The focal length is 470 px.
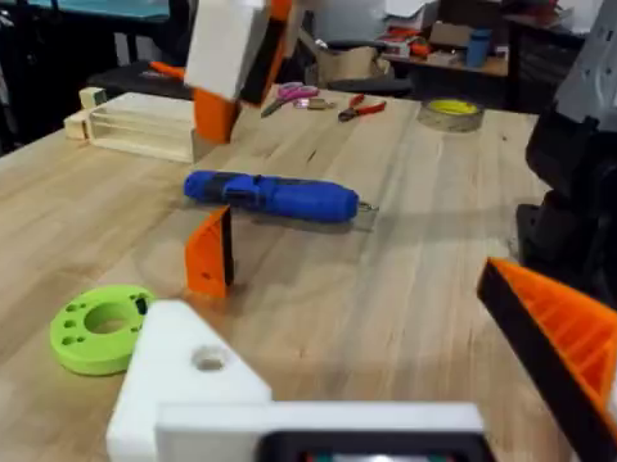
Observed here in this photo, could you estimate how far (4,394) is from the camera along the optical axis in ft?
1.039

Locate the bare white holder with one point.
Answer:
(188, 374)

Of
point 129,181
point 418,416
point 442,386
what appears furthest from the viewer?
point 129,181

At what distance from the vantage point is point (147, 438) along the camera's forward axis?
0.386ft

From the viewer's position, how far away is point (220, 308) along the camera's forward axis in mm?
408

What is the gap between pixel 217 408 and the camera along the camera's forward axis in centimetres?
10.9

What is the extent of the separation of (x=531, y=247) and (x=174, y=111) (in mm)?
513

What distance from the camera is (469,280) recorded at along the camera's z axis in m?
0.465

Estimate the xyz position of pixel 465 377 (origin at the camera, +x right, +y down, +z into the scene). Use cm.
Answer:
(11.8, 11.1, 36.3)

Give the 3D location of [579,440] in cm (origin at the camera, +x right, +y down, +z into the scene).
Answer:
(8.1, 6.4, 14.9)

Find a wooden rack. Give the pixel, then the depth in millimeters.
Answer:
(136, 128), 682 millimeters

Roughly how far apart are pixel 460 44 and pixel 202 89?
197.9cm

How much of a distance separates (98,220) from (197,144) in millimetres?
197

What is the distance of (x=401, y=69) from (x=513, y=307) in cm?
195.3

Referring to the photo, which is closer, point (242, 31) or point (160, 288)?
point (242, 31)

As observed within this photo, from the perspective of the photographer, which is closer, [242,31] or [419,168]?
[242,31]

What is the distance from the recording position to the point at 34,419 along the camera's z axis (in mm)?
303

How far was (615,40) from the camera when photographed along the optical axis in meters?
0.367

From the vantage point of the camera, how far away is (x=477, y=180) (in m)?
0.656
